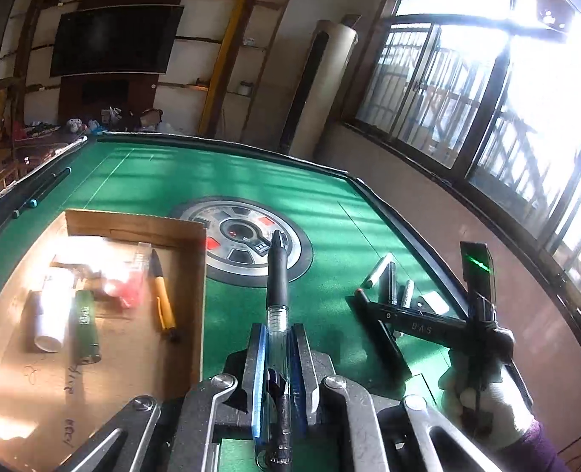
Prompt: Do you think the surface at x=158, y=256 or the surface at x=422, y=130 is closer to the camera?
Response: the surface at x=158, y=256

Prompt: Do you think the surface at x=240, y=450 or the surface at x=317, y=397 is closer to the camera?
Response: the surface at x=317, y=397

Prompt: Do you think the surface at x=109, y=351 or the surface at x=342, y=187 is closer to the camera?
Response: the surface at x=109, y=351

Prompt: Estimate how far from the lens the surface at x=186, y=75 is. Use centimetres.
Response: 192 cm

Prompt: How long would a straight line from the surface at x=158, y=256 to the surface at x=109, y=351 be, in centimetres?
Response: 14 cm

